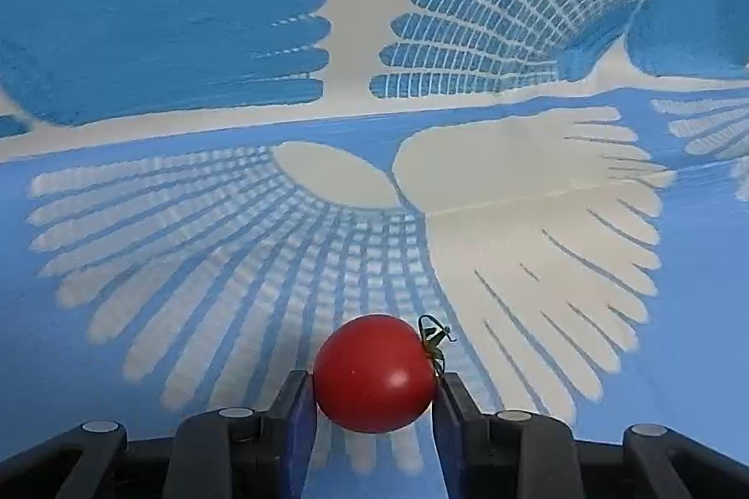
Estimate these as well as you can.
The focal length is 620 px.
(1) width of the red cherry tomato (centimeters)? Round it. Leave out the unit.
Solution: 3
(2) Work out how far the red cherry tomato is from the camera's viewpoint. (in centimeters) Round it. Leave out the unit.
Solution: 14
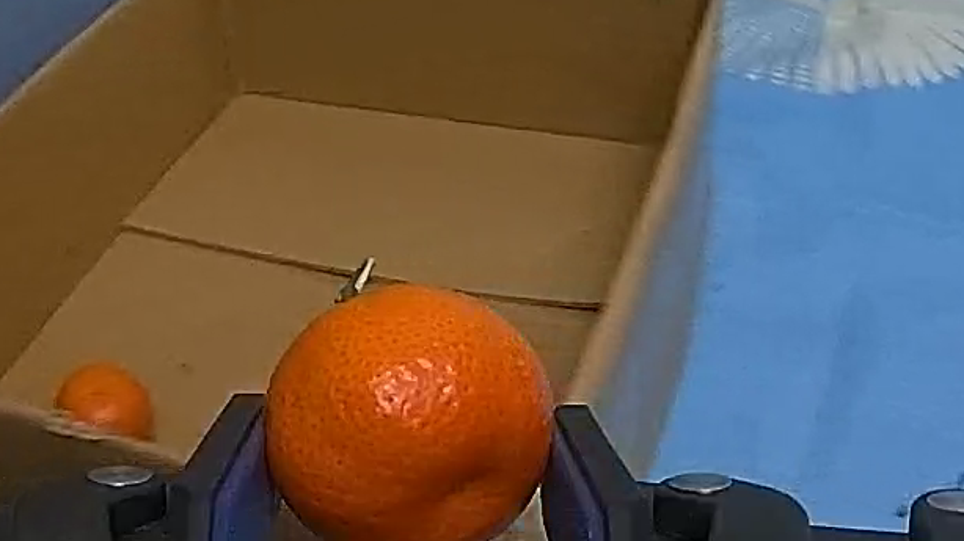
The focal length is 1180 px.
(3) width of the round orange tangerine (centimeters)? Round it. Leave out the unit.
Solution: 3
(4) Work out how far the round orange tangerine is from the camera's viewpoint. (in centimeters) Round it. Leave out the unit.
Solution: 12
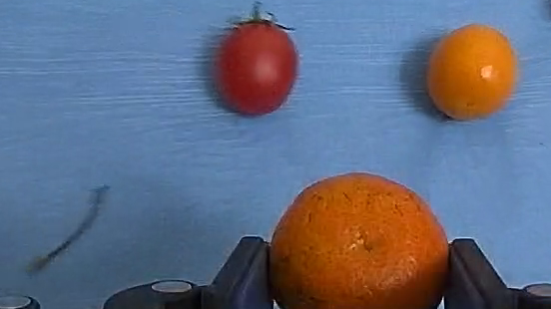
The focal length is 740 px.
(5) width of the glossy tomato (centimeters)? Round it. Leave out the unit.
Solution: 3
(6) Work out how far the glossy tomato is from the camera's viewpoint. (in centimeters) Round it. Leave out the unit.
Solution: 26
